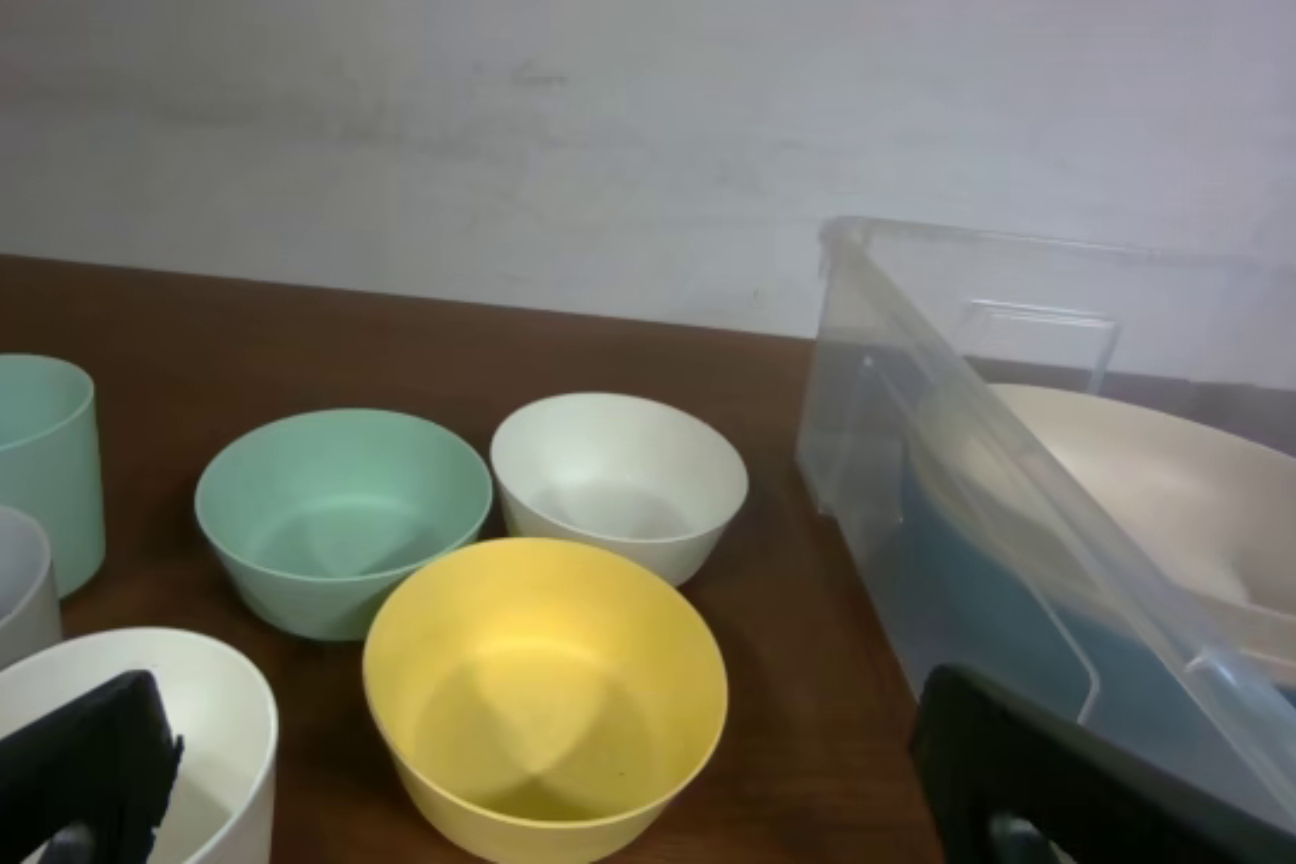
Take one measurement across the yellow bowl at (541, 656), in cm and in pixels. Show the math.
True size ≈ 11.4 cm
Opposite edges: (420, 811), (654, 577)
Size in the image = √((654 − 420)² + (811 − 577)²) = 331 px
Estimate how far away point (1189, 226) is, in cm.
56.9
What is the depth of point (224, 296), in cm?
58.6
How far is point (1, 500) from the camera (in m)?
0.275
